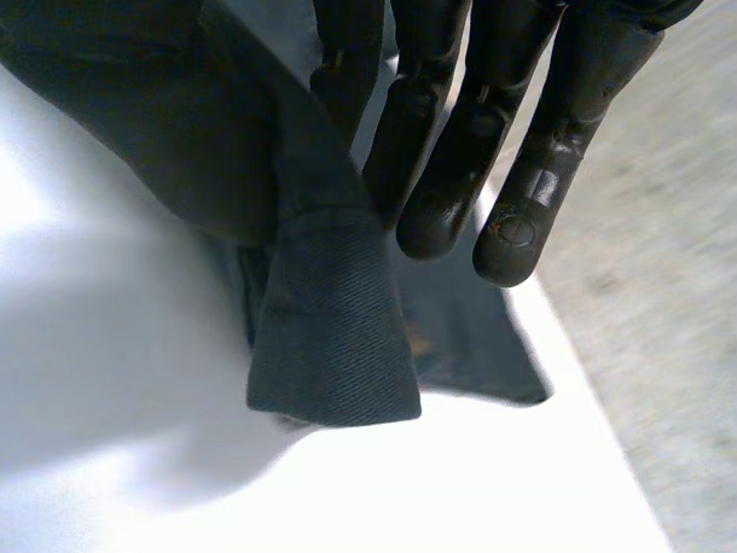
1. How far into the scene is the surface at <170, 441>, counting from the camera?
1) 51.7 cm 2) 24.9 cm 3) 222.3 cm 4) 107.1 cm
2)
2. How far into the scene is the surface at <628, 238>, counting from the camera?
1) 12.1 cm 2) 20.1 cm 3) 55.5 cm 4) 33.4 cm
3)
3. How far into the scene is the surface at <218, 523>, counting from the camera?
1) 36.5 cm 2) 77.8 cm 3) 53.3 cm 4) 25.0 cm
4)
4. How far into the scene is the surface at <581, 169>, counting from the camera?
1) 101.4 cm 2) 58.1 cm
2)
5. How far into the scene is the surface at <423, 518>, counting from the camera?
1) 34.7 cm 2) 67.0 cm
1)
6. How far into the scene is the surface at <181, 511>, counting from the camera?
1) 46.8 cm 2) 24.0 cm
2)
